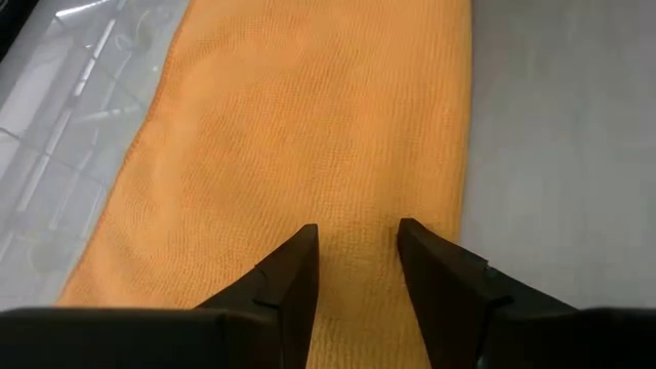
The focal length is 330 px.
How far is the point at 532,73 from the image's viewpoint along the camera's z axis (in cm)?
10.3

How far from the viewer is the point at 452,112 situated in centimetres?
11.1

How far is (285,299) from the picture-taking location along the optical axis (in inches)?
2.42

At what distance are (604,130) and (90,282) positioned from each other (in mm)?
188

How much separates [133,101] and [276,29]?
3.21 inches

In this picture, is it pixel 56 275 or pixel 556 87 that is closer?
pixel 556 87

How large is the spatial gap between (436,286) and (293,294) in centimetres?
3.6

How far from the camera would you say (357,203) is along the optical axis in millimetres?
112

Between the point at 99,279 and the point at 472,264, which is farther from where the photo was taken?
the point at 99,279

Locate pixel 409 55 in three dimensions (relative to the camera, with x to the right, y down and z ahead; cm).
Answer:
(2.9, -4.9, 12.4)

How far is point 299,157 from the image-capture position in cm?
12.6

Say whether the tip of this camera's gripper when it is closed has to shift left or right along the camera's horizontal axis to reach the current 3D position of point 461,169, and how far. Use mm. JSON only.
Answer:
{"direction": "right", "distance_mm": 31}

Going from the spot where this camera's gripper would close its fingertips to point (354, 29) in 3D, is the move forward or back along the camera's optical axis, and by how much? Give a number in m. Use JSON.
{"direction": "forward", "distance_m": 0.028}

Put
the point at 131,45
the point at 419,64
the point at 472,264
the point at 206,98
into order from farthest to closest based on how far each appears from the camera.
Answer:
the point at 131,45 > the point at 206,98 > the point at 419,64 > the point at 472,264

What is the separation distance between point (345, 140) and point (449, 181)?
0.039 m

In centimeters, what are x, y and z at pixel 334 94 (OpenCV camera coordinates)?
(0.1, -3.7, 13.1)

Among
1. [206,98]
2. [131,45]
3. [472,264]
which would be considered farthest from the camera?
[131,45]

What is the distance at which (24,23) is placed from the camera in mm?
235

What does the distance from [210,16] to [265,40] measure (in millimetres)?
37

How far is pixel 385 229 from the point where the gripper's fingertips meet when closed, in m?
0.010

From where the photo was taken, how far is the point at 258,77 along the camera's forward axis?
14.4 cm

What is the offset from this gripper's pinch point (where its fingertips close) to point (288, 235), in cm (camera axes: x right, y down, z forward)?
(-2.5, -0.2, 0.9)

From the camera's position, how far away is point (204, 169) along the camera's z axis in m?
0.135

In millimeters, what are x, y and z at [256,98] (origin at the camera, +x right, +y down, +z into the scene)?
(-31, -37, 140)

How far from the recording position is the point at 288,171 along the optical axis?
125 mm

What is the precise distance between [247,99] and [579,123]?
11.8 cm

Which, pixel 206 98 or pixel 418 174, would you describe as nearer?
pixel 418 174
